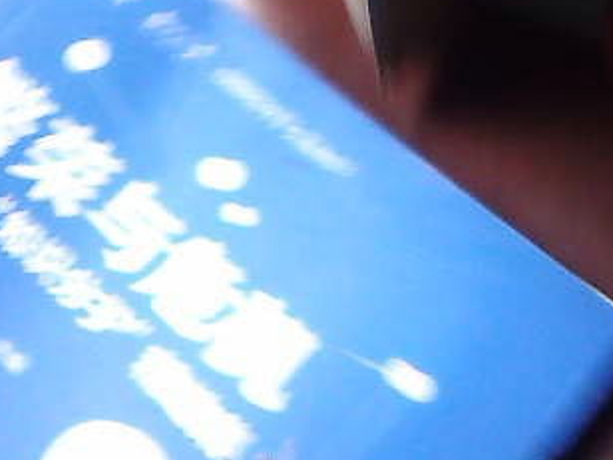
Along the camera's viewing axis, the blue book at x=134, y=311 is 22.3 centimetres out.
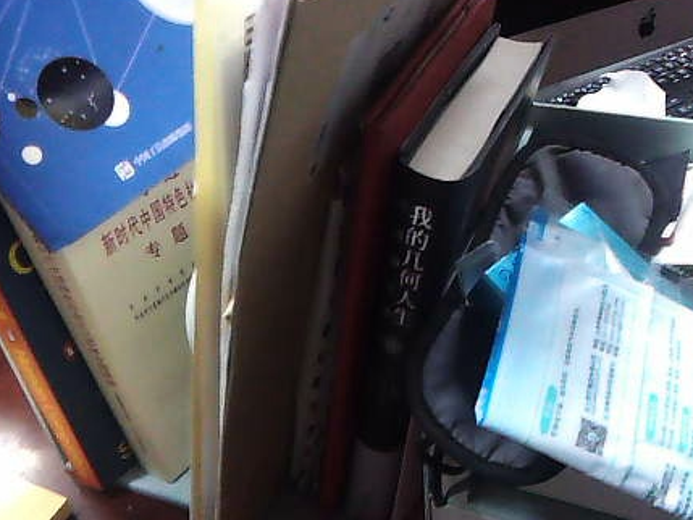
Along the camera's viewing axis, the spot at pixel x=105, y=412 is 43.1 centimetres out.
